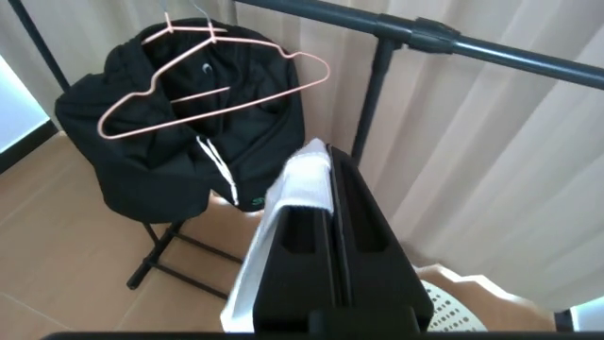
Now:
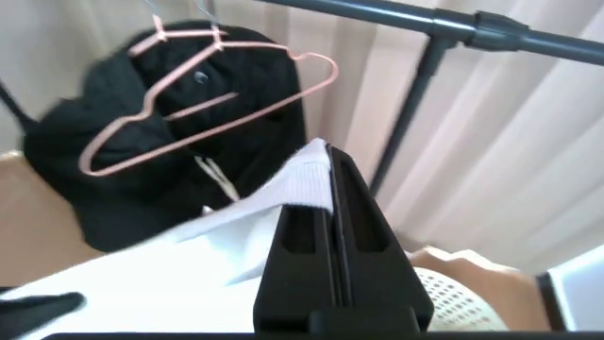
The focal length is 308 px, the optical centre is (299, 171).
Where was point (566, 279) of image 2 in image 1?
[587, 319]
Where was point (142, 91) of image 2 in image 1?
[151, 73]
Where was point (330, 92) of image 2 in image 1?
[341, 95]
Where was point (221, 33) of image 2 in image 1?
[220, 30]
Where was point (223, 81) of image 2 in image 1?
[228, 74]
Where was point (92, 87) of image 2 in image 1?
[110, 66]
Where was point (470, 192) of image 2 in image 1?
[478, 209]
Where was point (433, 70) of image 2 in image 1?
[386, 69]
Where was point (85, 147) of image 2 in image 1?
[102, 115]
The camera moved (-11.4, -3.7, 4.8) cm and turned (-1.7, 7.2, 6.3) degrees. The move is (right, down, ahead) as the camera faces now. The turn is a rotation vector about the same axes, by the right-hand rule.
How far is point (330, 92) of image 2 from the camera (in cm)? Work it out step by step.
In image 1: (341, 95)
Lens distortion: small
With the camera's turn undone = (341, 95) rotated by (1.7, -7.2, -6.3) degrees = (293, 84)
Shift in x = 293 − 330 = -37 px
Pixels from centre = 293 − 299 = -6 px
Depth = (focal length × move right − pixels from centre × move ahead) / shift = (308 × (-11.4) − (-6) × 4.8) / (-37) = (-3511.2 − (-28.8)) / (-37) = -3482.4 / (-37) = 94.1 cm
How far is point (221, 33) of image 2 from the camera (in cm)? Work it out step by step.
In image 1: (220, 30)
Lens distortion: small
With the camera's turn undone = (220, 30) rotated by (1.7, -7.2, -6.3) degrees = (159, 24)
Shift in x = 159 − 221 = -62 px
Pixels from centre = 159 − 299 = -140 px
Depth = (focal length × move right − pixels from centre × move ahead) / shift = (308 × (-11.4) − (-140) × 4.8) / (-62) = (-3511.2 − (-672)) / (-62) = -2839.2 / (-62) = 45.8 cm
